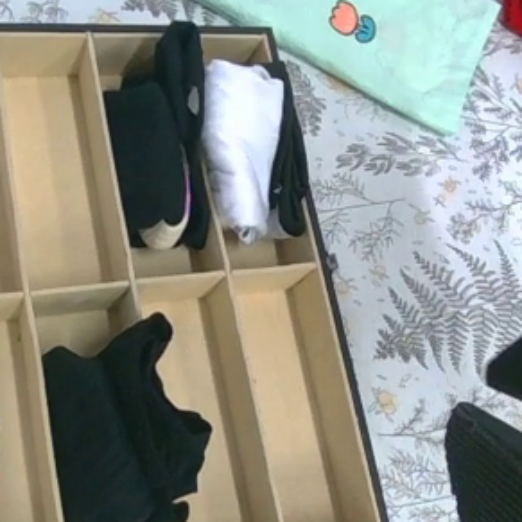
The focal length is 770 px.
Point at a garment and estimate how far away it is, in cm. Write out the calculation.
Position in the image: (243, 90)
Edge pixels: (232, 231), (246, 66)
Apparent span = sqrt((246 - 232)^2 + (231 - 66)^2) = 166 px
Physical span: about 9.8 cm
Distance from the camera = focal length * physical span / apparent span = 770 * 9.8 / 166 = 45.5 cm
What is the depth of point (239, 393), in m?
0.463
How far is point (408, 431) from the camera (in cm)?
51.3
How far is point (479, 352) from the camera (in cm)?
54.8
